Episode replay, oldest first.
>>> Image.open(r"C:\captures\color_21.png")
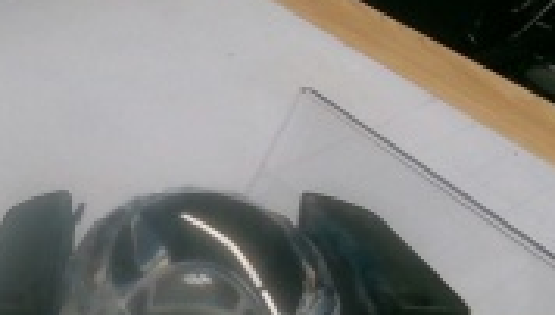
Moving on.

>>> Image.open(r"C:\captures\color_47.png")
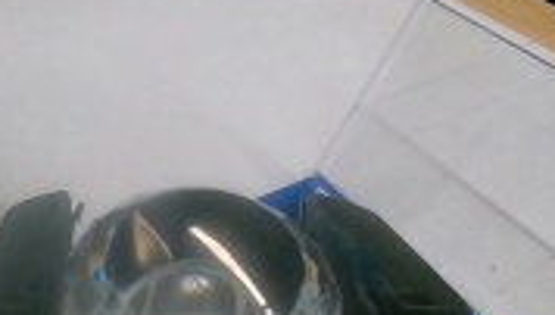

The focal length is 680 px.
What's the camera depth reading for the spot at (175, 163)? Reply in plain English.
The spot at (175, 163) sits about 319 mm away.
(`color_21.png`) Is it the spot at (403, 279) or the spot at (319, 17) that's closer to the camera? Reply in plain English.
The spot at (403, 279), it seems.
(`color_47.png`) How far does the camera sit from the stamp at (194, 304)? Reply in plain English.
It's roughly 81 mm from the lens.
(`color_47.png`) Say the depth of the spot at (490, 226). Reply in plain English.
It's roughly 324 mm from the lens.
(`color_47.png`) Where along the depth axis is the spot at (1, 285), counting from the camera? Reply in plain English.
It's about 73 mm away.
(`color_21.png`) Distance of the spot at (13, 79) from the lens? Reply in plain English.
Its depth is about 411 mm.
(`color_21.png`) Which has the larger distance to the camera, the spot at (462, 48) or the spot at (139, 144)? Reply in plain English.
It's the spot at (462, 48).
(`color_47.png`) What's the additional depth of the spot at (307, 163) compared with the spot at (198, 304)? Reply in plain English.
It's 256 mm deeper.
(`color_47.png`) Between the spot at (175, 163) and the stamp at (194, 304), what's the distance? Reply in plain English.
Looks like 242 mm.
